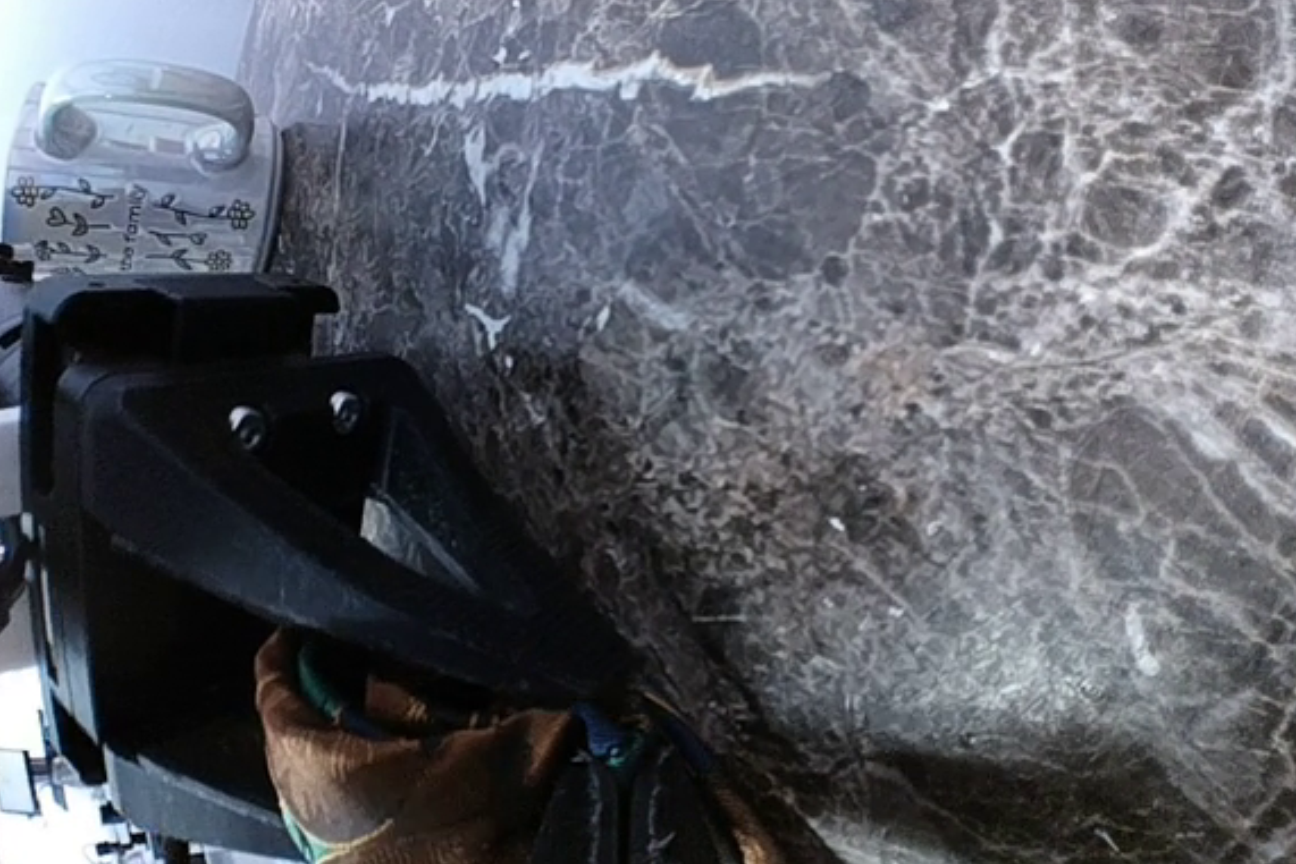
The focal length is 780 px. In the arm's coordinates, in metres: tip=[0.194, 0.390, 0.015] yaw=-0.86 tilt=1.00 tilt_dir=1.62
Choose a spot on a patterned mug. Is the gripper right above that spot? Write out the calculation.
Patterned mug: at (144, 162)
Spot straight below the gripper: (622, 783)
Offset right in the picture ≈ -0.232 m
Offset up in the picture ≈ 0.158 m
Picture right, in the arm's axes = (cos(yaw), sin(yaw)) = (cos(-0.86), sin(-0.86)) = (0.652, -0.758)
Picture up, in the arm's axes = (-sin(yaw), cos(yaw)) = (0.758, 0.652)
Move = offset right * picture right + offset up * picture up = -0.232 * (0.652, -0.758) + 0.158 * (0.758, 0.652) = (-0.032, 0.279) m
Target = tip + move = (0.194, 0.390) + (-0.032, 0.279) = (0.162, 0.669) m
Distance to move = sqrt((-0.032)^2 + 0.279^2) = 0.281 m
Lined up (within 0.02 m)? 0.281 >= 0.02, so no
